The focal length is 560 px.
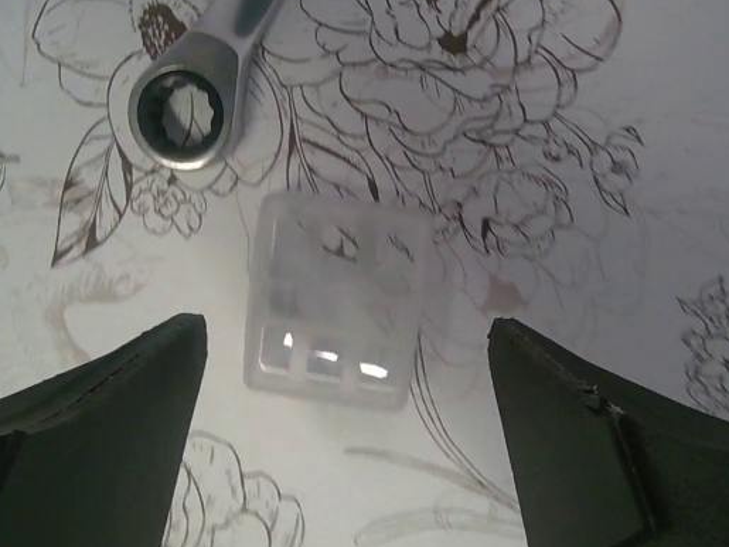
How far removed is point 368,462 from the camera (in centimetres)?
18.7

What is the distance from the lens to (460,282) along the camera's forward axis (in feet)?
0.571

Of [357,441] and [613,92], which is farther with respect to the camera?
[357,441]

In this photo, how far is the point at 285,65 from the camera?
0.546 feet

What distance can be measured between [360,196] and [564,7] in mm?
80

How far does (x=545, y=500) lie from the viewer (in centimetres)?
10.9

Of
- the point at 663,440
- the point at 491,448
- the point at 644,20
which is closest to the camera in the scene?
the point at 663,440

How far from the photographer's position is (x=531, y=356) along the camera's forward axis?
11.7cm

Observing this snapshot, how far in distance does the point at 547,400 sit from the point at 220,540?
0.142m

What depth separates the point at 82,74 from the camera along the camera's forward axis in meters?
0.171

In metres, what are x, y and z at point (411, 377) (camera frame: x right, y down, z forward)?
(0.015, 0.033, 0.180)

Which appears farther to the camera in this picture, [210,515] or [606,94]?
[210,515]

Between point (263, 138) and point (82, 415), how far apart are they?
4.33 inches

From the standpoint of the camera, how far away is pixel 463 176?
0.168 meters

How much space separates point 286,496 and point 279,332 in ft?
0.191

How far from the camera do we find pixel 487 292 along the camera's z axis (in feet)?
0.570

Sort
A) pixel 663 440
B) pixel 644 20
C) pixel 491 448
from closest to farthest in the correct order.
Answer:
pixel 663 440 → pixel 644 20 → pixel 491 448

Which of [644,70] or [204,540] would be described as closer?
[644,70]

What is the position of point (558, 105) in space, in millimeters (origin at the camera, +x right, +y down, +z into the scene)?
(57, -49, 163)

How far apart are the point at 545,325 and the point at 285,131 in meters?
0.101

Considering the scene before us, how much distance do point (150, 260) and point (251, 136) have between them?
52 mm

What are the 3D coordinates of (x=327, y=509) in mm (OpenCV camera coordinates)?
(-13, 81, 191)

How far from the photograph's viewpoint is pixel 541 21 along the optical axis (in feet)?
0.522
